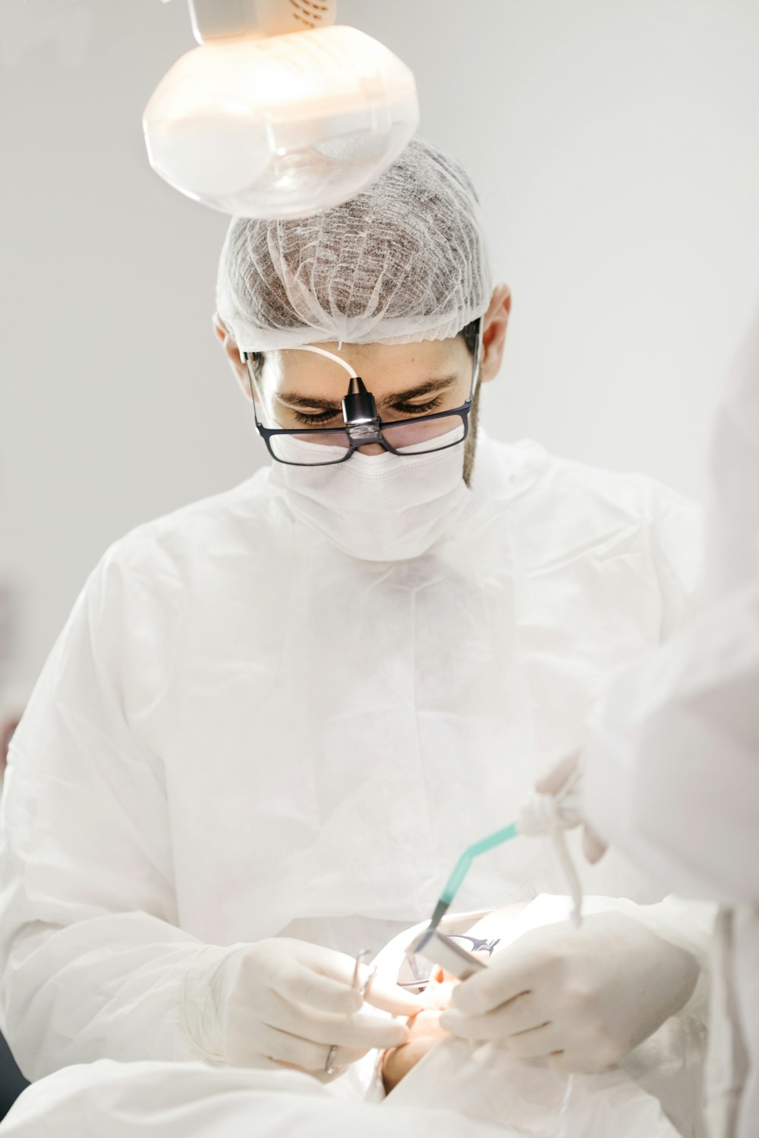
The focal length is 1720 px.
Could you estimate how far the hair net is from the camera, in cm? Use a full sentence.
The hair net appears at a camera distance of 116 cm.
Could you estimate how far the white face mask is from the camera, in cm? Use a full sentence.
The white face mask appears at a camera distance of 120 cm.
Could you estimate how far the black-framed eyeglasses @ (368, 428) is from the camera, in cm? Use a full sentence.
The black-framed eyeglasses @ (368, 428) appears at a camera distance of 117 cm.
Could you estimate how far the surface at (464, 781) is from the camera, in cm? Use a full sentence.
The surface at (464, 781) appears at a camera distance of 123 cm.
